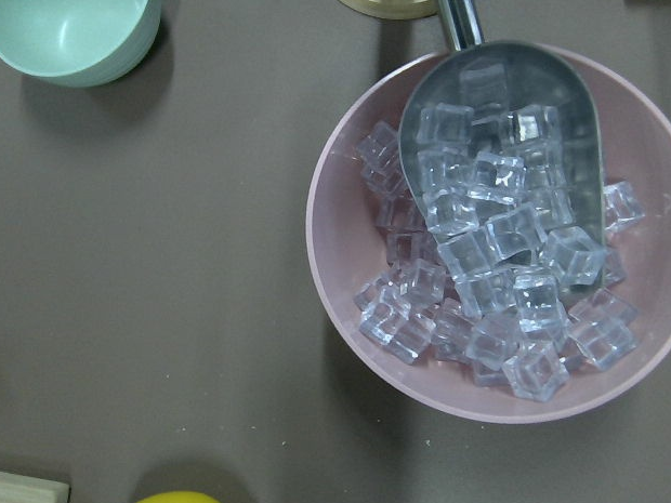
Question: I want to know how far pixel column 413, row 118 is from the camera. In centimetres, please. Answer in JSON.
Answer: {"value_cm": 27.2}

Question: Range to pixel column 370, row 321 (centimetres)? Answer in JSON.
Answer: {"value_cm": 28.7}

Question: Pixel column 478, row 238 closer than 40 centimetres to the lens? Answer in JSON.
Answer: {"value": true}

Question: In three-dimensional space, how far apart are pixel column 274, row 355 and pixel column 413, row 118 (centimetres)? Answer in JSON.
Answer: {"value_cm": 19.2}

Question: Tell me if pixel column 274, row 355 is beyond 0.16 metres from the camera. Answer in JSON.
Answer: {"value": true}

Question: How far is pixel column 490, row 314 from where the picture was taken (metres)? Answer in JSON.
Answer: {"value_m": 0.265}

